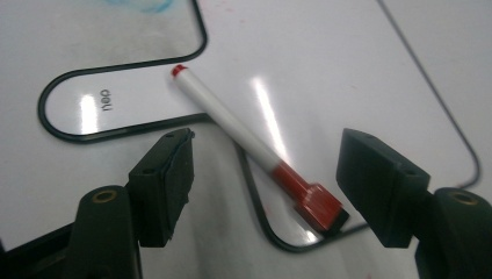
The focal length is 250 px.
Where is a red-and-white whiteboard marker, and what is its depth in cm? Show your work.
Position in the image: (318, 206)
Endpoints: (177, 65), (339, 228)
Apparent size = sqrt((339 - 177)^2 + (228 - 65)^2) = 230 px
Real size: about 12.4 cm
Depth = focal length * real size / apparent size = 250 * 12.4 / 230 = 13.5 cm
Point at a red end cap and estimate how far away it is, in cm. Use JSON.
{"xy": [180, 66], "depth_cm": 14.2}
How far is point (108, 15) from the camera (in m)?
0.154
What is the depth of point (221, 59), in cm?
15.4
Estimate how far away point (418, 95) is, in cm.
17.8
